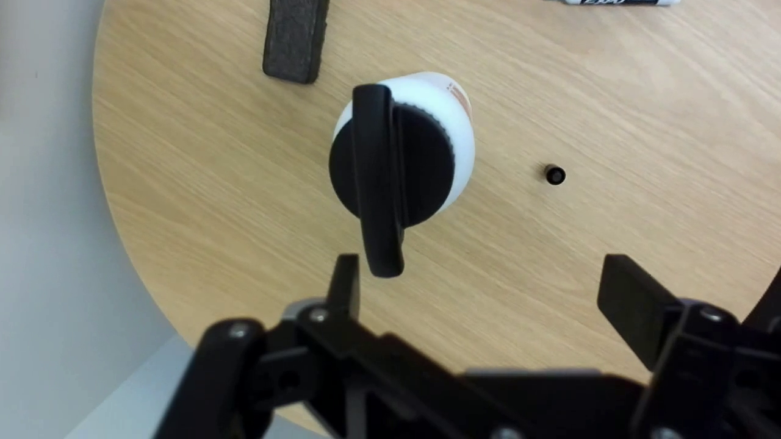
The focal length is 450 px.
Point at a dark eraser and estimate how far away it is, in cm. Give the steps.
Pixel: (288, 53)
Opposite edges: (266, 35), (322, 42)
Size in pixels = sqrt((322 - 266)**2 + (42 - 35)**2) = 56 px
Physical size ~ 5.4 cm
Distance = focal length * physical size / size in pixels = 450 * 5.4 / 56 = 43.4 cm
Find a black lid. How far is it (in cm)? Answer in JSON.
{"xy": [392, 174], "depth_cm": 20.1}
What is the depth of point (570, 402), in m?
0.088
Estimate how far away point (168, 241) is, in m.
0.559
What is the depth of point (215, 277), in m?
0.566
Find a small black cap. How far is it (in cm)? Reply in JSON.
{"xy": [554, 172], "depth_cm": 43.4}
